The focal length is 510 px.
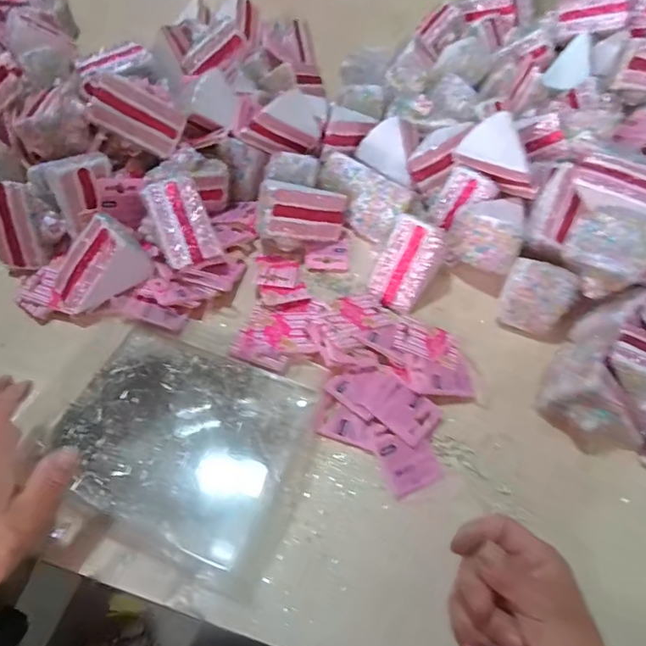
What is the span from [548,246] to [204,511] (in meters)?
0.391

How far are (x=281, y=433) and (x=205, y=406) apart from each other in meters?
0.073

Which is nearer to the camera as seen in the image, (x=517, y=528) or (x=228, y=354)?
(x=517, y=528)

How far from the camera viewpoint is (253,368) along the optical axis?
474 mm

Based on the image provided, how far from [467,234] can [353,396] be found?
201 mm

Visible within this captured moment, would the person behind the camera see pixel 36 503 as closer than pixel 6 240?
Yes

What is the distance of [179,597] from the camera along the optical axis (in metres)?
0.370

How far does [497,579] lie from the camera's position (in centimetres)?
31.8

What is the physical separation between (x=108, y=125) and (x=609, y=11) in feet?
2.245

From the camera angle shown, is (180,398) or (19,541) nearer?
(19,541)

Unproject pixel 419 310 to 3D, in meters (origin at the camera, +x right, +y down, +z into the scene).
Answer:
(0.098, -0.012, 0.522)

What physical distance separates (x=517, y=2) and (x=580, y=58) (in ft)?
0.656

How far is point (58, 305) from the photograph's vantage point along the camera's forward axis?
507mm

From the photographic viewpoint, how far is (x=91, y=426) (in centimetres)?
43.4

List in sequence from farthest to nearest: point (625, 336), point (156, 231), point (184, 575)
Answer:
1. point (156, 231)
2. point (625, 336)
3. point (184, 575)

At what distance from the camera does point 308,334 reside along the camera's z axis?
484mm

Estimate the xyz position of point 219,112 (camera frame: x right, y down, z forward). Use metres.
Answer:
(-0.121, -0.245, 0.602)

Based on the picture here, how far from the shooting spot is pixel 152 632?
40.68 inches

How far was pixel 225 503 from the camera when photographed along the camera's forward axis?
16.09 inches

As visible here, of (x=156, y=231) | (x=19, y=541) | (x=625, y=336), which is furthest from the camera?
(x=156, y=231)

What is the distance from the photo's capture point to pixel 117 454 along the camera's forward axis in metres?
0.423

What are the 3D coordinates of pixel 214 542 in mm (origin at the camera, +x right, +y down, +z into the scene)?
(-85, 170, 393)

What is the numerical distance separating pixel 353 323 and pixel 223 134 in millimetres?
273
